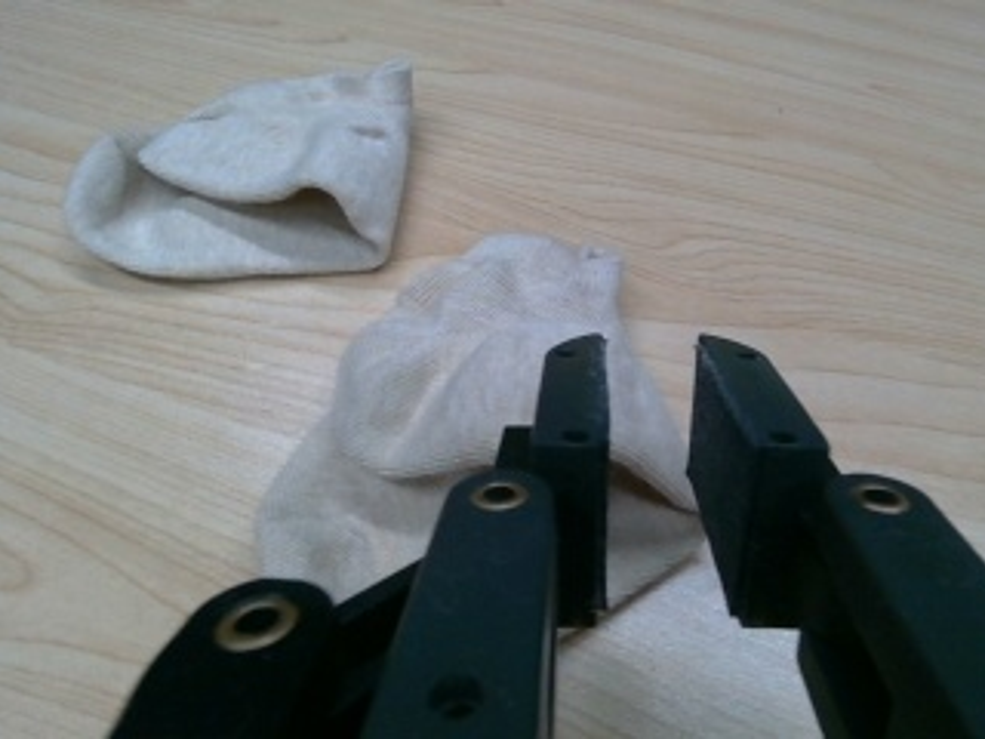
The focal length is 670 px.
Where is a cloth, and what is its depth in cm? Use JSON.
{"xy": [250, 192], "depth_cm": 18.5}
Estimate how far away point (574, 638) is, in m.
0.134
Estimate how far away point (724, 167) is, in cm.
24.2
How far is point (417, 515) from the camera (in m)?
0.137
